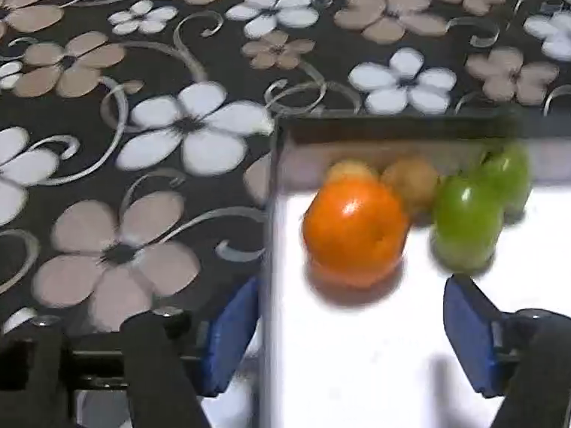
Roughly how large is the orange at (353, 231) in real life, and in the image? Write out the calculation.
Real size ≈ 3.9 cm
Opposite edges: (341, 284), (366, 178)
Apparent size = sqrt((366 - 341)^2 + (284 - 178)^2) = 109 px
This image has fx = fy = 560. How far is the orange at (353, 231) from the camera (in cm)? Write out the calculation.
Distance = focal length * real size / apparent size = 560 * 3.9 / 109 = 20.0 cm
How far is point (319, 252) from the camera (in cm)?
19.2
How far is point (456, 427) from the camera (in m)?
0.173
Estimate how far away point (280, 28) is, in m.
0.343
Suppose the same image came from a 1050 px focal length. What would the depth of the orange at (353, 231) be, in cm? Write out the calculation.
Distance = focal length * real size / apparent size = 1050 * 3.9 / 109 = 37.6 cm
